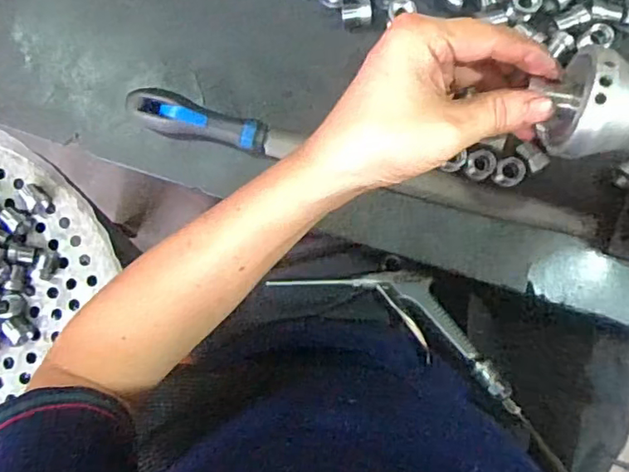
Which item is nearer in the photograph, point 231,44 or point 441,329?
point 231,44

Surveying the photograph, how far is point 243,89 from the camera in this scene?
1.498ft

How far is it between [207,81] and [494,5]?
232mm

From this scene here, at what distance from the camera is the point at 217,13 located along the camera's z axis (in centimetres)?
46.1

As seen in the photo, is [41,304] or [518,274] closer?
[518,274]

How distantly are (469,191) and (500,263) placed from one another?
0.06 metres

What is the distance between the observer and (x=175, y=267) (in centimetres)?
31.2

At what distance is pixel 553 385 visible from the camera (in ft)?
1.84

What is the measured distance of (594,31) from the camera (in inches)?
17.32

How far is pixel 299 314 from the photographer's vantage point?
0.56 m

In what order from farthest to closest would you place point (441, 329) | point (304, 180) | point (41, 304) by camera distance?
1. point (441, 329)
2. point (41, 304)
3. point (304, 180)

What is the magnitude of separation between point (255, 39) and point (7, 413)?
32.6 centimetres

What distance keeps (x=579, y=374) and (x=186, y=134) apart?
409mm

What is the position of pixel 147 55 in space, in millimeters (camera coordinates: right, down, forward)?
(-142, -152, 460)

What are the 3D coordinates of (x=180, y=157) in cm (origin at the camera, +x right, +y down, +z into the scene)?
(-11.1, -6.5, 45.6)

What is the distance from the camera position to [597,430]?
1.883ft

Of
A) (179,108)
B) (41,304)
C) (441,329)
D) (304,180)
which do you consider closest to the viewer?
(304,180)

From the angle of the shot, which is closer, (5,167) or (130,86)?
(130,86)

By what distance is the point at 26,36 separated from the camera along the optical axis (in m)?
0.46

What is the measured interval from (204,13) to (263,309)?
27.2 centimetres

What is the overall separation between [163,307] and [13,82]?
28.0cm

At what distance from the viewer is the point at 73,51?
46.1 centimetres

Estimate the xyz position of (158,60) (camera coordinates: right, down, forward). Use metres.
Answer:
(-0.133, -0.148, 0.460)
